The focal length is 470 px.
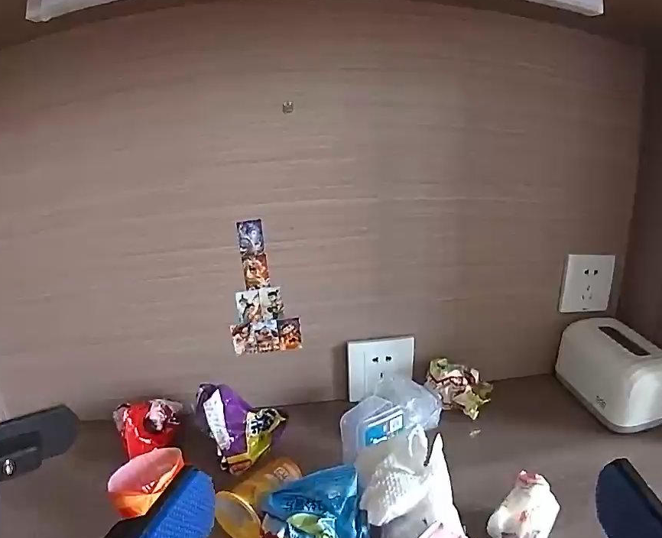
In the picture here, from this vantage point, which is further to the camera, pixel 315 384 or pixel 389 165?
pixel 315 384

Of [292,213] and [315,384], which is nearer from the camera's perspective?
[292,213]

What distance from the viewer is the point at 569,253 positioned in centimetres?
57.9

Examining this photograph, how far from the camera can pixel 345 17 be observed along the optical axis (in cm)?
46.9

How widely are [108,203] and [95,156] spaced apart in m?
0.06

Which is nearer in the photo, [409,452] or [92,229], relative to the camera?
[409,452]

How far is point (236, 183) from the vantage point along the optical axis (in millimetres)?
513

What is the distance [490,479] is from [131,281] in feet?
1.53

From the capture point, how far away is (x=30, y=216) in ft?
1.60

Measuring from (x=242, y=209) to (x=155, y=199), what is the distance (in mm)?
103

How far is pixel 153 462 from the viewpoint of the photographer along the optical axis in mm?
355

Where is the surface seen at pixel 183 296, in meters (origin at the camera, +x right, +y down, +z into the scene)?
(-0.178, 0.028, 0.543)

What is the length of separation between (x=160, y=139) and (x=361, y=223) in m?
0.25

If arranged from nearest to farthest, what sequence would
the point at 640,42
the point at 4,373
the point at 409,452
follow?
1. the point at 409,452
2. the point at 640,42
3. the point at 4,373

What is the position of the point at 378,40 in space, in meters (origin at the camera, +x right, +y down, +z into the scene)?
(0.043, -0.257, 0.480)

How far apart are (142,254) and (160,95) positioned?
18.1cm

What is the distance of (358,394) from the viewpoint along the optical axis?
0.59 metres

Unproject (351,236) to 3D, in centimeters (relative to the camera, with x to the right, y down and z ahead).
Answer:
(2.3, -3.8, 54.4)

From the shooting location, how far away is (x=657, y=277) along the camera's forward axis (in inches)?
20.65

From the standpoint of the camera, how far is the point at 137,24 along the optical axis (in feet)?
1.45

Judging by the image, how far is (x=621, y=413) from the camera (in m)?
0.47

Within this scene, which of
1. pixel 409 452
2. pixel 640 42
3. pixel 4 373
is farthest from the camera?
pixel 4 373

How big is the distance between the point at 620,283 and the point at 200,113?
0.61 metres
